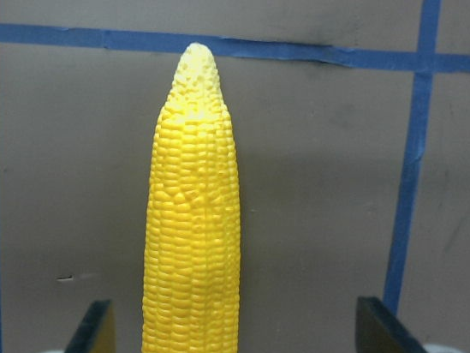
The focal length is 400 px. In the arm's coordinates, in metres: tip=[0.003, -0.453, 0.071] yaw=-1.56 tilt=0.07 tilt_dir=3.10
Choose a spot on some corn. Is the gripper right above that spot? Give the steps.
Corn: pixel (192, 260)
Spot straight below the gripper: (227, 274)
Error right in the picture ~ -0.017 m
Error up in the picture ~ 0.009 m
Picture right, in the arm's axes = (cos(yaw), sin(yaw)) = (cos(-1.56), sin(-1.56)) = (0.011, -1.000)
Picture up, in the arm's axes = (-sin(yaw), cos(yaw)) = (1.000, 0.011)
Move = error right * picture right + error up * picture up = -0.017 * (0.011, -1.000) + 0.009 * (1.000, 0.011) = (0.009, 0.017) m
Goal = tip + move = (0.003, -0.453) + (0.009, 0.017) = (0.012, -0.436) m
Length of the move = sqrt(0.009**2 + 0.017**2) = 0.019 m
Lined up (within 0.02 m)? 0.019 < 0.02, so yes
